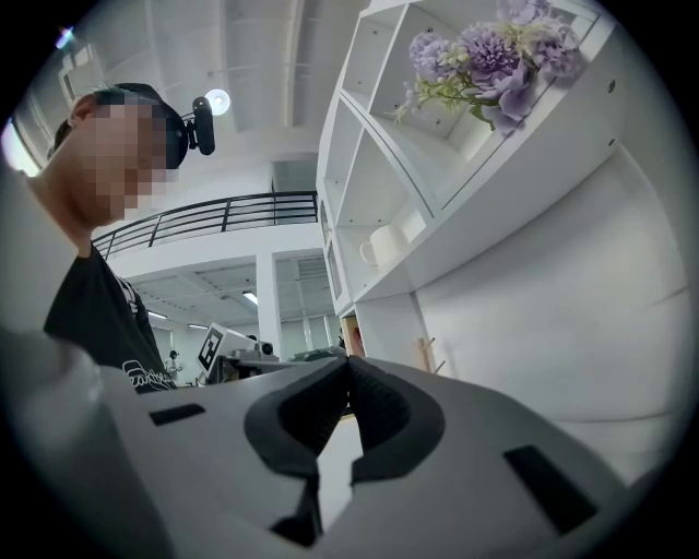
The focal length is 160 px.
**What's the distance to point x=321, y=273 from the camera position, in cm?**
Relative to the camera, point x=321, y=273 sits at a depth of 323.2 centimeters.

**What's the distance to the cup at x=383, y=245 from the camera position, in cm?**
Relative to the camera, the cup at x=383, y=245 sits at a depth of 34.1 centimeters.

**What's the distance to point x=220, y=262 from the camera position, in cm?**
Relative to the camera, point x=220, y=262 sits at a depth of 190.1 centimeters.

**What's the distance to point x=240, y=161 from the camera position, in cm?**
Relative to the camera, point x=240, y=161 sits at a depth of 252.6 centimeters.

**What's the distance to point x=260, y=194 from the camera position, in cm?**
Relative to the camera, point x=260, y=194 sits at a depth of 250.0 centimeters.

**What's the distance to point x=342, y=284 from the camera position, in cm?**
Relative to the camera, point x=342, y=284 sits at a depth of 60.3 centimeters.

